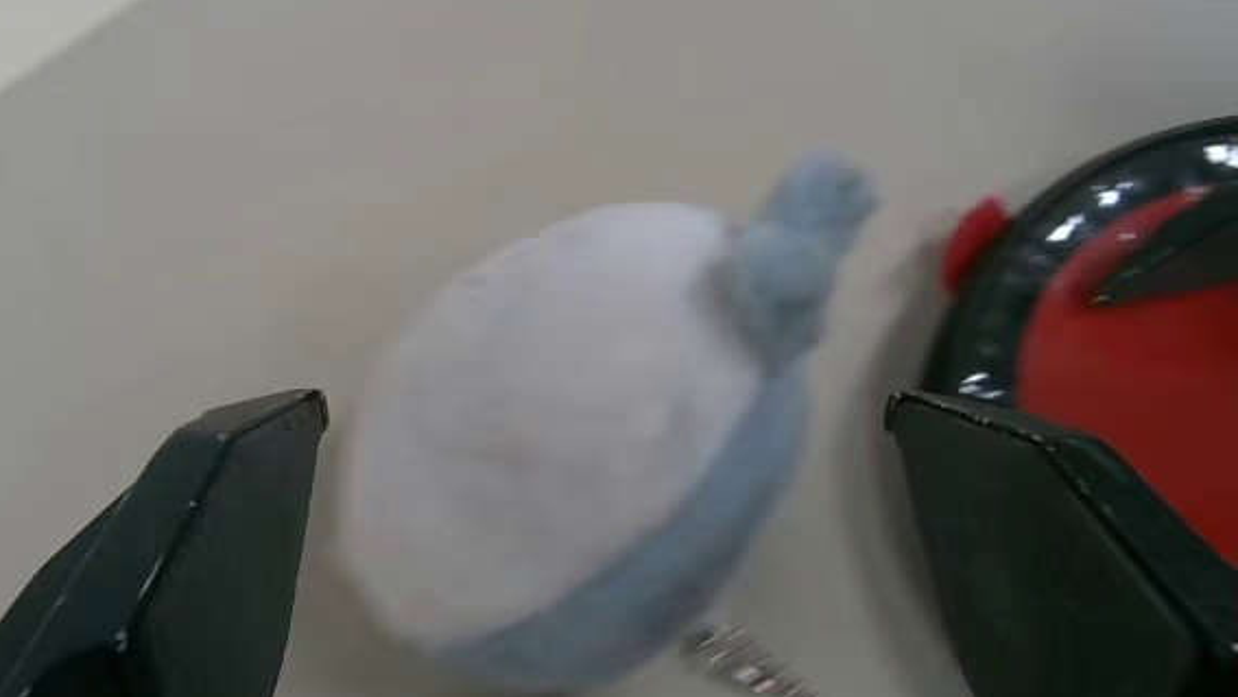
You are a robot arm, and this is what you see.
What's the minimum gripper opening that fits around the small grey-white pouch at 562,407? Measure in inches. approx. 2.6 inches
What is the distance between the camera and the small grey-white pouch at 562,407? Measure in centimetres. approx. 12.5 centimetres
